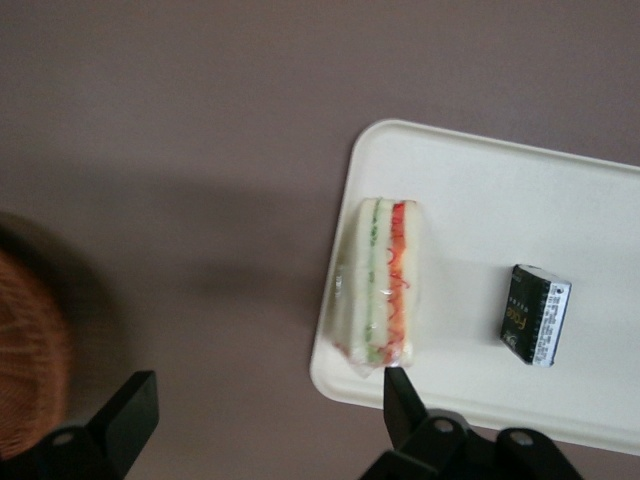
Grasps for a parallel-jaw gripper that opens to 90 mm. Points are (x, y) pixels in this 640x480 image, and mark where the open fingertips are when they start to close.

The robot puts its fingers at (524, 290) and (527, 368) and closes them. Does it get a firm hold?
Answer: No

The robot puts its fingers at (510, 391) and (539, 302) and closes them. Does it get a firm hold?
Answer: No

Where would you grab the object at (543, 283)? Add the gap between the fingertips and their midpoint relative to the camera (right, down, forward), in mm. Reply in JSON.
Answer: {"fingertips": [[491, 305], [569, 316]], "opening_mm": 70, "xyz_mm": [183, 58, 339]}

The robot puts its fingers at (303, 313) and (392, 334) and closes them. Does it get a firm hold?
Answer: No

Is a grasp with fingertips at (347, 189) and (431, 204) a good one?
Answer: No

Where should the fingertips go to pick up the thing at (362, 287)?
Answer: [[335, 302], [424, 325]]

